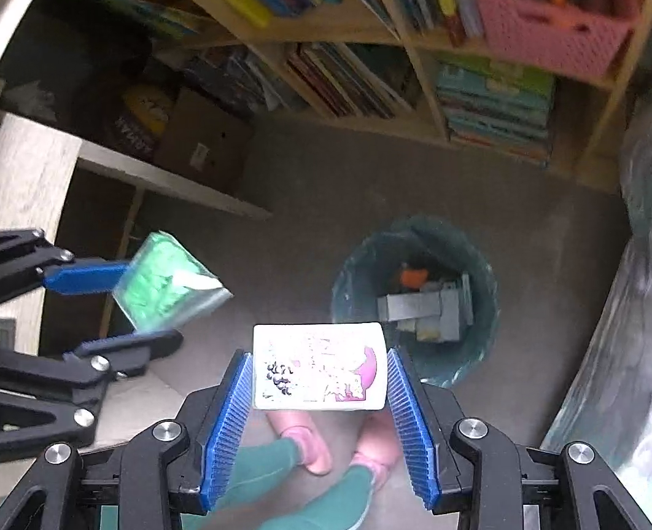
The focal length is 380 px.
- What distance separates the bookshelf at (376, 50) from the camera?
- around 674 mm
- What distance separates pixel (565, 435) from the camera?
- around 443 mm
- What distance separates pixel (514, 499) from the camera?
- around 52 mm
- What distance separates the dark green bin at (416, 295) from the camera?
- around 698 mm
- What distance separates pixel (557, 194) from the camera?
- around 681 mm
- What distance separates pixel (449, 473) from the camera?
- around 65 mm
